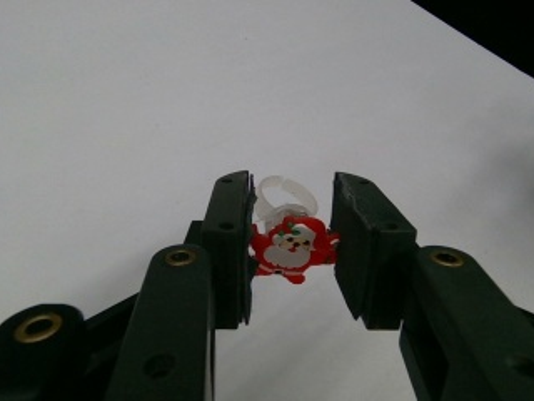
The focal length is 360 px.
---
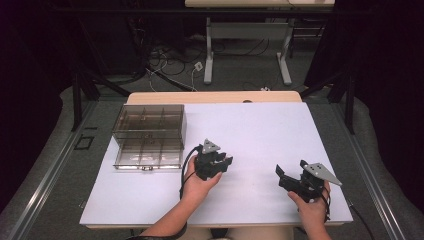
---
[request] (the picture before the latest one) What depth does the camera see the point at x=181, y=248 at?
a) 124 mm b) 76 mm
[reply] b) 76 mm
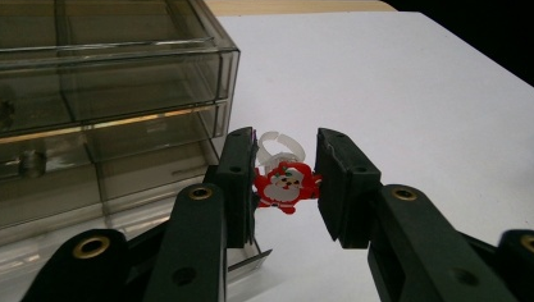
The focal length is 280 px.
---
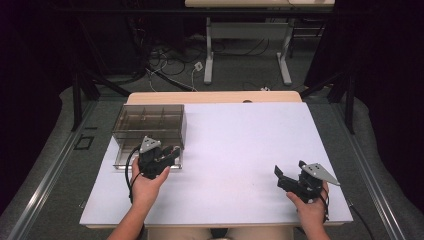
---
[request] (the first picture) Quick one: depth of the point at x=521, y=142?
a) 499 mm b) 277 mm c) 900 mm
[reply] b) 277 mm
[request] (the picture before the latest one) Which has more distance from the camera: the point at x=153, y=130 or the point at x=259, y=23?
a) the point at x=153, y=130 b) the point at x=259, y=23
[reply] b) the point at x=259, y=23
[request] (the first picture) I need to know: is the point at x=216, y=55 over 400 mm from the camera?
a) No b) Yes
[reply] a) No
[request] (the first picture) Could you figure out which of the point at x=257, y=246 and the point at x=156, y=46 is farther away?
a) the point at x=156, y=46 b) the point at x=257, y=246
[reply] a) the point at x=156, y=46
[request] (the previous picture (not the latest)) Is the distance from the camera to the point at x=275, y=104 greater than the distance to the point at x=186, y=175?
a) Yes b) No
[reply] a) Yes
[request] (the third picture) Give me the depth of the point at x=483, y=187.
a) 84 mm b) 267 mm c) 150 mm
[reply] b) 267 mm
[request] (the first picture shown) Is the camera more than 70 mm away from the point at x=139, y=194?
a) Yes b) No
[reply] a) Yes
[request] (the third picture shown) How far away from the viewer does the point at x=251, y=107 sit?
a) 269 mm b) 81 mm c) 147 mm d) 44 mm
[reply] a) 269 mm
